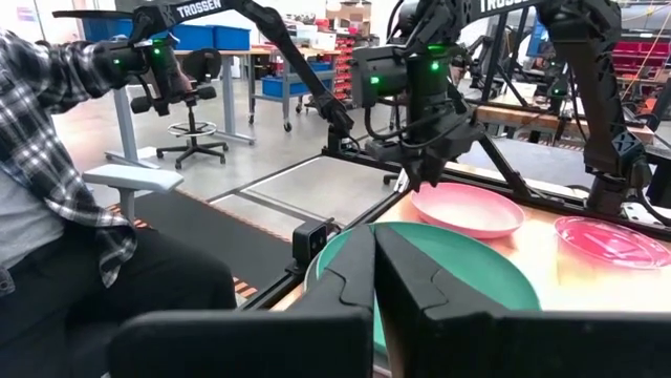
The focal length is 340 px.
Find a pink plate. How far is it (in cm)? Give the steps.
Position in the image: (462, 208)
Opposite edges: (413, 192), (519, 226)
Apparent size = √((519 − 413)² + (226 − 192)²) = 111 px
True size ≈ 21.8 cm
Distance from the camera = focal length × true size / apparent size = 340 × 21.8 / 111 = 66.8 cm
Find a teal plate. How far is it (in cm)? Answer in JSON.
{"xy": [476, 264], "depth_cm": 45.7}
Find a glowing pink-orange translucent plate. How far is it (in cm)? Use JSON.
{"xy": [592, 237], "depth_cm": 57.2}
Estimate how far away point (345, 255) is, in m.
0.082
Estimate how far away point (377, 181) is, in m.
3.319
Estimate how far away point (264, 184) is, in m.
3.144
